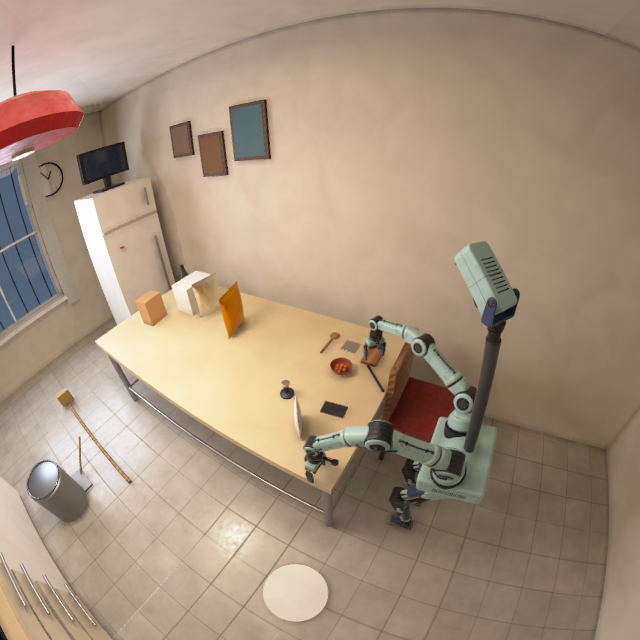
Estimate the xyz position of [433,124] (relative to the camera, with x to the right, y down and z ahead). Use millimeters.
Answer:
(626, -1079, 1419)

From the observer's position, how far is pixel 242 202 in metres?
2.386

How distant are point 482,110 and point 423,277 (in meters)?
1.119

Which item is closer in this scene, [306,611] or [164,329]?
[306,611]

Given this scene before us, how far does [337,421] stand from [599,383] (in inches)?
75.85

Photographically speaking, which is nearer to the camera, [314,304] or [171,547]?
[171,547]

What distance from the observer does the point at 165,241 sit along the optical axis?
3225 mm

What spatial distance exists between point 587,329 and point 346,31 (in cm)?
236.5

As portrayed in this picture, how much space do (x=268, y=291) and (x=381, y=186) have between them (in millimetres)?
1427

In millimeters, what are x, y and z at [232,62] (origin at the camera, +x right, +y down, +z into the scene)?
(-645, -1899, 1699)

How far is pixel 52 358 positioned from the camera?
3.032 metres

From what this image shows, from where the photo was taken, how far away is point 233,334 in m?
2.148

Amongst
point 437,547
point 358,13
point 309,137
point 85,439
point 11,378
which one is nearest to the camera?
point 358,13

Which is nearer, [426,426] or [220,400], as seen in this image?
[220,400]

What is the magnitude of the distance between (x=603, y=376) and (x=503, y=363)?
0.813 meters

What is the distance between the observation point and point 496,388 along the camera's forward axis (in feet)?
6.890

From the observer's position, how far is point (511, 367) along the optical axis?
6.388 ft

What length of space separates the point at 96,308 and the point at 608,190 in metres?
5.260

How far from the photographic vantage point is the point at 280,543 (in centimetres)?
158.8

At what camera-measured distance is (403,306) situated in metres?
2.170

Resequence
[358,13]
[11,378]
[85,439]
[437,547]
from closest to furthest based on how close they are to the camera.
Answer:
[358,13] < [437,547] < [85,439] < [11,378]

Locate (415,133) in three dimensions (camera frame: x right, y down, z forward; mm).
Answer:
(539, -1054, 1498)

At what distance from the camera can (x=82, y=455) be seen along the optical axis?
200.6 cm
